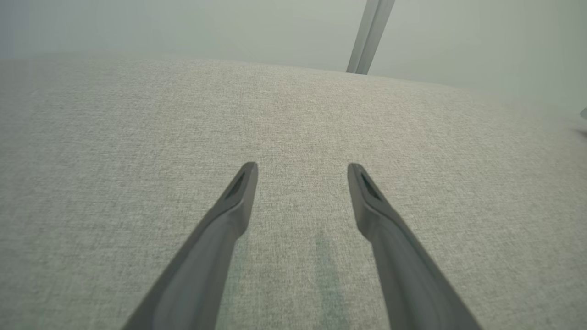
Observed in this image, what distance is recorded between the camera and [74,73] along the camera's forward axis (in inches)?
9.09

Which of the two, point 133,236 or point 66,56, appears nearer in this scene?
point 133,236

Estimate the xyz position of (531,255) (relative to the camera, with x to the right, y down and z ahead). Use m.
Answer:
(0.163, 0.068, 0.144)

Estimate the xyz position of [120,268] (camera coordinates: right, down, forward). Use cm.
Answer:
(-8.7, 5.5, 10.6)

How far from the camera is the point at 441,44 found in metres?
0.631

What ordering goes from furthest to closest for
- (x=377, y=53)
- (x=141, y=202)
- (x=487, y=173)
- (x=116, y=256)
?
1. (x=377, y=53)
2. (x=487, y=173)
3. (x=141, y=202)
4. (x=116, y=256)

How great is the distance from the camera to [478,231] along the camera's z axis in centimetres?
15.2

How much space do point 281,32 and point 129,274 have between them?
23.58 inches

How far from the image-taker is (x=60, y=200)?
0.125m

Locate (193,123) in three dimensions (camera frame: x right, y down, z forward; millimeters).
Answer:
(-86, -29, 188)

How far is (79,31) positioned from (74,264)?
684 mm

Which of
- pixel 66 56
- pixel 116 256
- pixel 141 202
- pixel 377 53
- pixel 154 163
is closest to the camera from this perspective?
pixel 116 256

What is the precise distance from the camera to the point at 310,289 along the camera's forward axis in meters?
0.113

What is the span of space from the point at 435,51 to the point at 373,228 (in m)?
0.763

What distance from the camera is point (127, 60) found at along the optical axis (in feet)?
0.869

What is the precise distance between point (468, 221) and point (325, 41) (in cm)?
56.4

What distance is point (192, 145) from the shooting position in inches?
6.67

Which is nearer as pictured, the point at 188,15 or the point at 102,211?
the point at 102,211

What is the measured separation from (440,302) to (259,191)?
113 mm

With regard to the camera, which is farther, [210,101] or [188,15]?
[188,15]

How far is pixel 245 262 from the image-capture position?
0.117 m

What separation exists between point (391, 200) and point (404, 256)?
0.335ft

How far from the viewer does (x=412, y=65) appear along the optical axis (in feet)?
2.195
